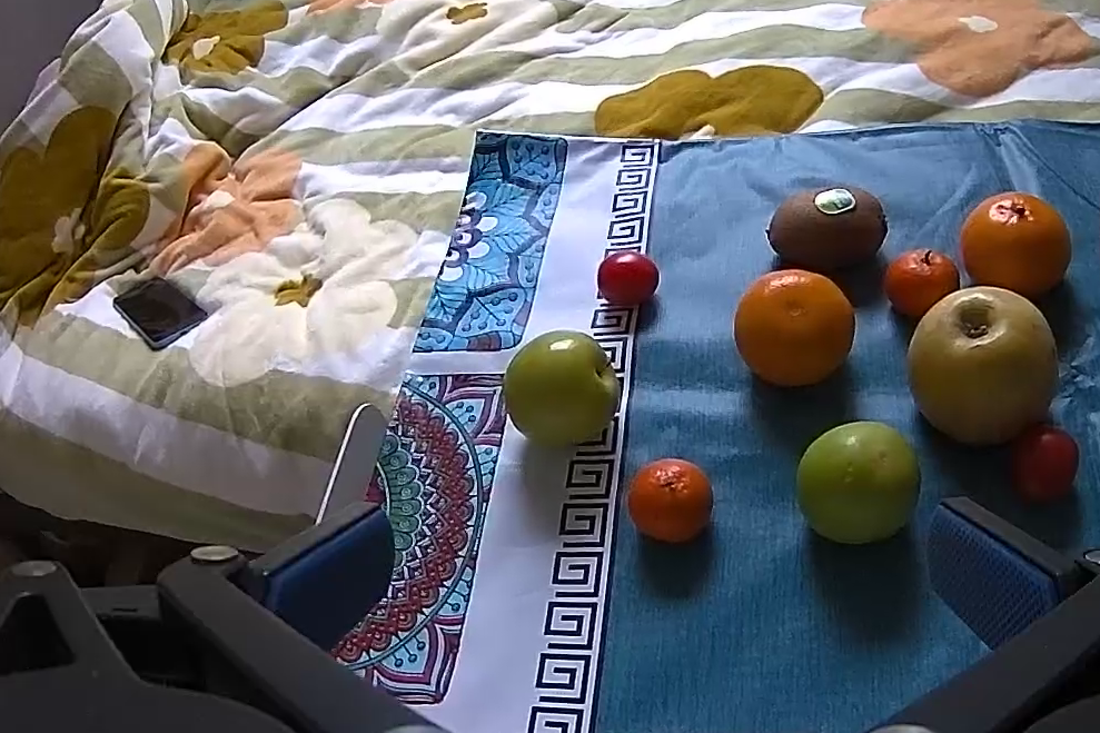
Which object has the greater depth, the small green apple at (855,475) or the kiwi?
I'd go with the kiwi.
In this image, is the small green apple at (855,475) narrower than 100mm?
yes
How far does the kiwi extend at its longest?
My estimate is 66mm.
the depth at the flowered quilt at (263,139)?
Roughly 1073mm from the viewpoint.
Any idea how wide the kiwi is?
Looks like 47mm.
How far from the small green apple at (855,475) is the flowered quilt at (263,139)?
It's about 1036mm.
